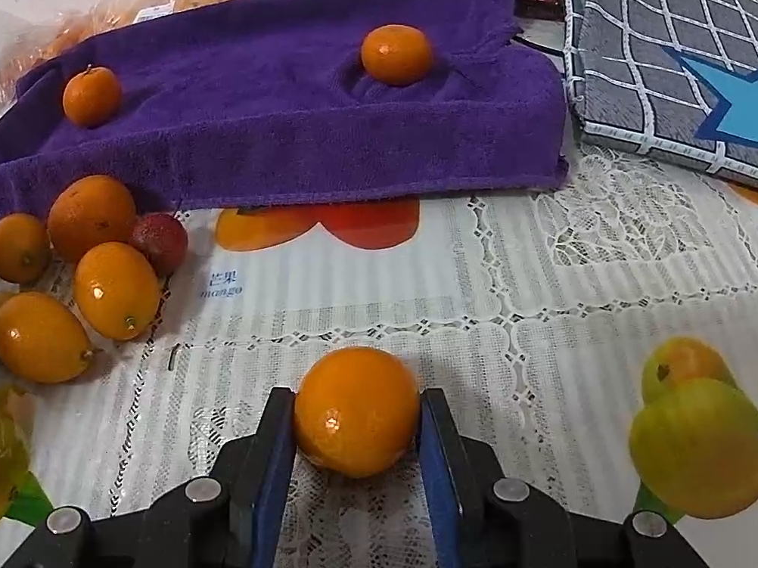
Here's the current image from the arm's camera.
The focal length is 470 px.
Prompt: Suppose the orange seen at (x=357, y=398) was accidentally set down in the red fruit seen at (x=159, y=235)'s spot. To return it, should it go right or left in this view?
Response: Right.

Prompt: Is it correct to say that the red fruit seen at (x=159, y=235) sits nearer to the camera than the orange seen at (x=357, y=398)?
Response: No.

Prompt: If you cropped rows off the top of the photo one at a time, which of the orange seen at (x=357, y=398) or the red fruit seen at (x=159, y=235) would disappear first?
Response: The red fruit.

Prompt: If this photo were rotated 90 degrees counterclockwise, would the orange seen at (x=357, y=398) be below or above the red fruit seen at (x=159, y=235)?
Response: Above.

Prompt: A time-of-flight sensor at the camera times light round trips. Which gives the shorter round trip: the red fruit seen at (x=159, y=235) or the orange seen at (x=357, y=398)?
Response: The orange.

